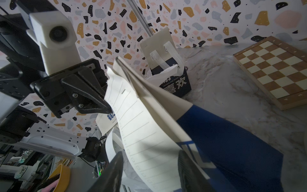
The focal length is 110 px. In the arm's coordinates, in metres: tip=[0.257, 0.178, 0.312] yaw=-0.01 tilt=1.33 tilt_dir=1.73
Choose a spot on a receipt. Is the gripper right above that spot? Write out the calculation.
Receipt: pixel (141, 132)
Spot straight below the gripper: (154, 158)
Offset right in the picture ≈ -0.005 m
Offset up in the picture ≈ 0.018 m
Picture right, in the arm's axes = (cos(yaw), sin(yaw)) = (cos(-0.01), sin(-0.01)) = (1.000, -0.010)
Picture up, in the arm's axes = (-sin(yaw), cos(yaw)) = (0.010, 1.000)
Move = offset right · picture right + offset up · picture up = -0.005 · (1.000, -0.010) + 0.018 · (0.010, 1.000) = (-0.005, 0.018) m
New position = tip + move = (0.257, 0.178) + (-0.005, 0.018) = (0.252, 0.196) m
Distance to move = √((-0.005)² + 0.018²) = 0.019 m
Lined up (within 0.02 m)? 0.019 < 0.02, so yes
